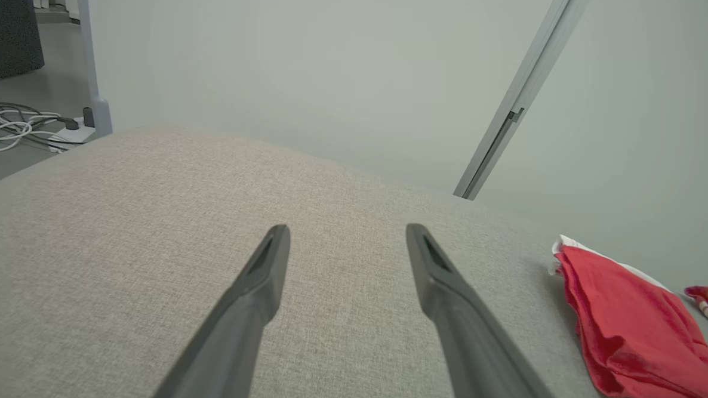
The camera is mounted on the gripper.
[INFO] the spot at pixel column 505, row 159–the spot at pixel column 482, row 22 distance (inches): 12.8
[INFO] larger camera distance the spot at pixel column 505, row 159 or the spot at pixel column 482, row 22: spot at pixel column 505, row 159
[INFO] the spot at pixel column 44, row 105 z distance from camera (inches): 40.1
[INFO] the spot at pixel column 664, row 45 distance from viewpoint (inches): 22.6
